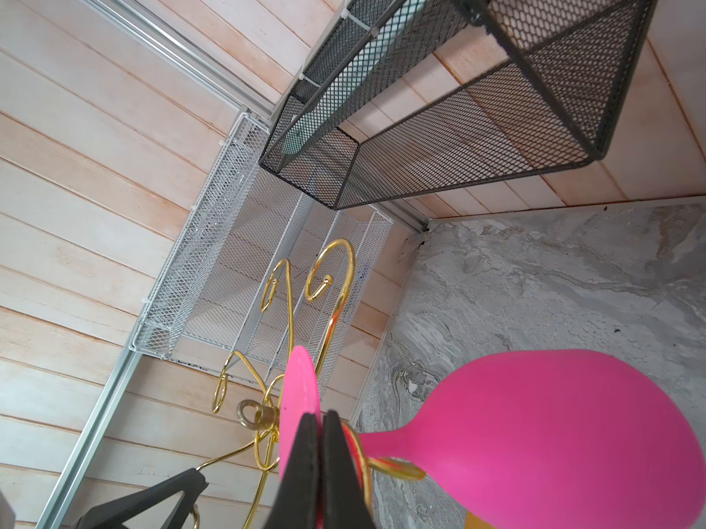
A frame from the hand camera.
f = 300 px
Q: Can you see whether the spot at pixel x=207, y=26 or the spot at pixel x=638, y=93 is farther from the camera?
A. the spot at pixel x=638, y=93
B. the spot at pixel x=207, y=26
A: B. the spot at pixel x=207, y=26
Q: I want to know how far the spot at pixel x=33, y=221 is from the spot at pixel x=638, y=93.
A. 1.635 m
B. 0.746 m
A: B. 0.746 m
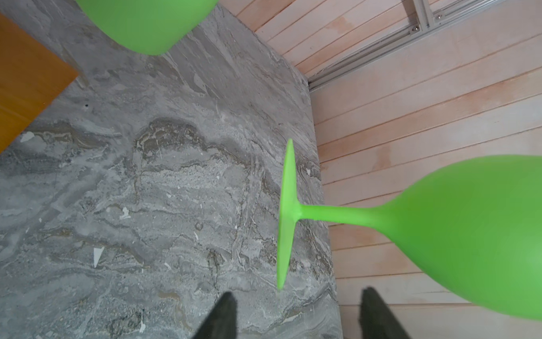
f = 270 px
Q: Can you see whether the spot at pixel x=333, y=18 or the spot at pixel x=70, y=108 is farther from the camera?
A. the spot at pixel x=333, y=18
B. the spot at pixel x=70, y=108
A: A. the spot at pixel x=333, y=18
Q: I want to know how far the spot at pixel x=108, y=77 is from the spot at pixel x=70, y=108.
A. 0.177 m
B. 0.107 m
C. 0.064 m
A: C. 0.064 m
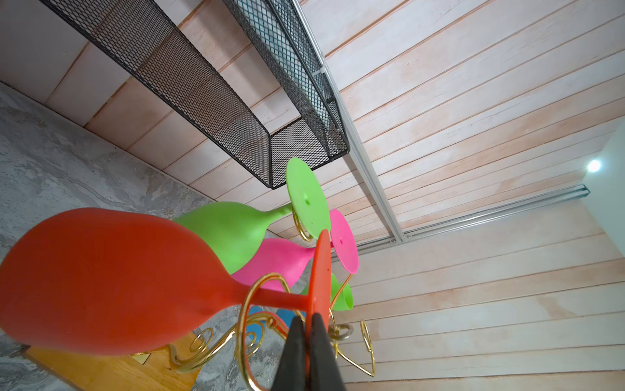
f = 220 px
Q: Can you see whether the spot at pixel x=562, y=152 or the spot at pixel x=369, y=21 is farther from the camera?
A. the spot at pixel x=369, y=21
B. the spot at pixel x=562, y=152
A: B. the spot at pixel x=562, y=152
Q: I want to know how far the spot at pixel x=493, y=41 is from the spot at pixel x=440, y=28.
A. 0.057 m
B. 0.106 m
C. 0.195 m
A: B. 0.106 m
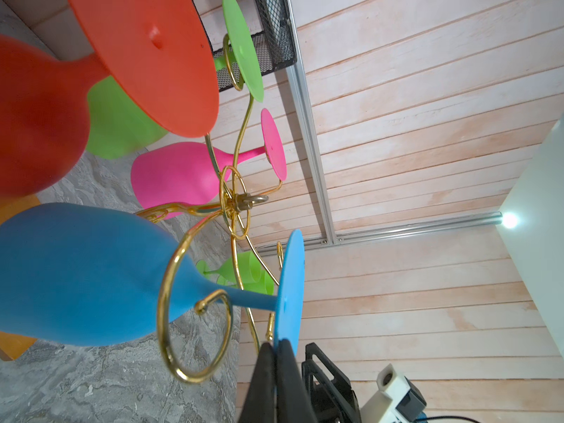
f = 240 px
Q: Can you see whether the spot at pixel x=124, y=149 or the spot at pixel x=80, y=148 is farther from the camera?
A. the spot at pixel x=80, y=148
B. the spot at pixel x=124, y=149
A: B. the spot at pixel x=124, y=149
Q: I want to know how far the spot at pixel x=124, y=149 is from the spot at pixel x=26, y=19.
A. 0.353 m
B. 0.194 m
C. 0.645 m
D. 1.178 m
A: A. 0.353 m
